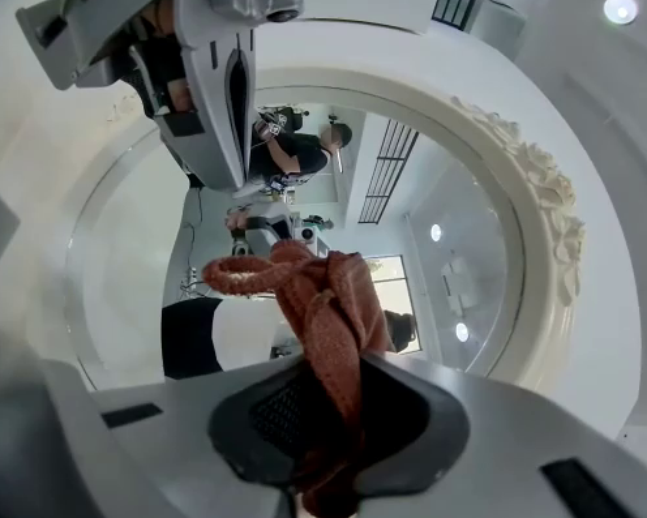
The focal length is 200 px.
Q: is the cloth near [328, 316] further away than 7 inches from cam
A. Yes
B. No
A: B.
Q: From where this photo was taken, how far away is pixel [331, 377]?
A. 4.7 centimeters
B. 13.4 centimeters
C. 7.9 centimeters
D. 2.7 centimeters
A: C.
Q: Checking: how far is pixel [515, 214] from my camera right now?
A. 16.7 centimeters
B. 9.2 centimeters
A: A.
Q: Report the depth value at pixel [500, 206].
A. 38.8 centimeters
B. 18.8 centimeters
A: B.
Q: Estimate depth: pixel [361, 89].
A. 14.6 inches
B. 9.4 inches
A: B.
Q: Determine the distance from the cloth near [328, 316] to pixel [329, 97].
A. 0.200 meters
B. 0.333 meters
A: B.
